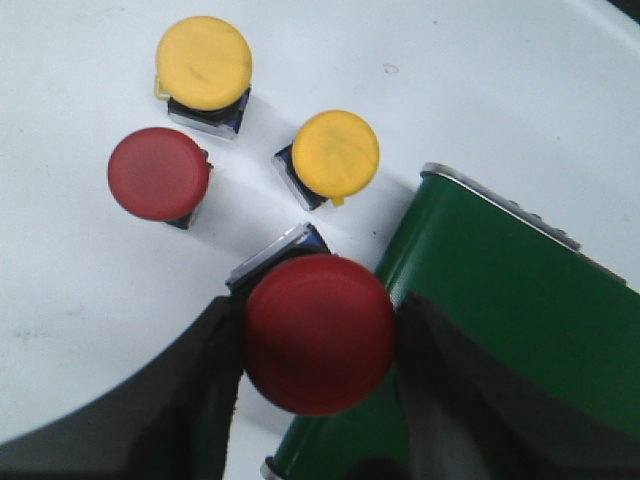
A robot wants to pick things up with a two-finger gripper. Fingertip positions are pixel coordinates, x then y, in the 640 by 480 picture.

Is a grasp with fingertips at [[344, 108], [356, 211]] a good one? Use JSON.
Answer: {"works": true}

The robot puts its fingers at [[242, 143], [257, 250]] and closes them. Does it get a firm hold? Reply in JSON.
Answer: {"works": false, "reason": "misses"}

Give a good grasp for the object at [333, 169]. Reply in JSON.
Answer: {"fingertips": [[288, 110], [358, 213]]}

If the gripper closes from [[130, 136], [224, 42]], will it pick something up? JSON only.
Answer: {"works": false, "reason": "finger_hits_object"}

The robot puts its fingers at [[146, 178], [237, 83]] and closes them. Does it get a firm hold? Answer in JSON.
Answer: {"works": false, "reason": "finger_hits_object"}

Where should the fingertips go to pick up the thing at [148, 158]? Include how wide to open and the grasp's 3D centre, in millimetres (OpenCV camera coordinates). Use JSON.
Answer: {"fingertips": [[117, 230], [214, 133]], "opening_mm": 61, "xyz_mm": [-70, -18, 227]}

